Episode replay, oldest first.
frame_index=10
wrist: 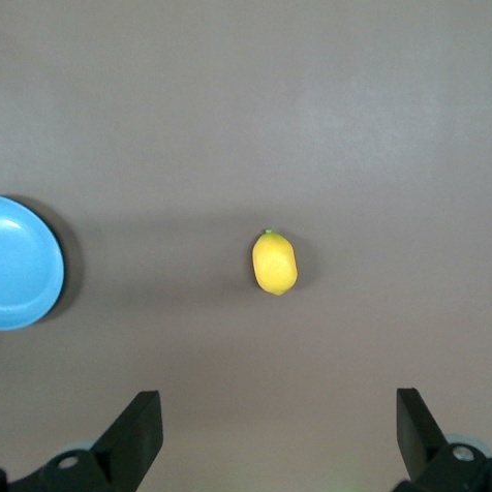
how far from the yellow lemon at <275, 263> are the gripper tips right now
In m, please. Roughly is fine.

Approx. 0.39m.

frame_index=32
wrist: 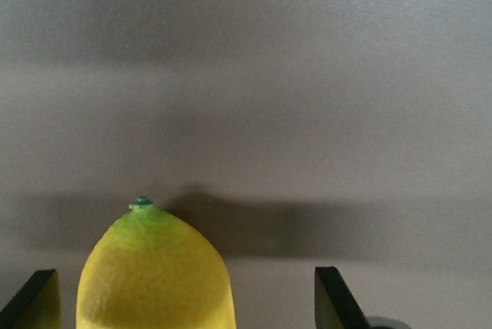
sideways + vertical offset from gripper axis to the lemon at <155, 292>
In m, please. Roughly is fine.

0.01m to the left and 0.00m down.

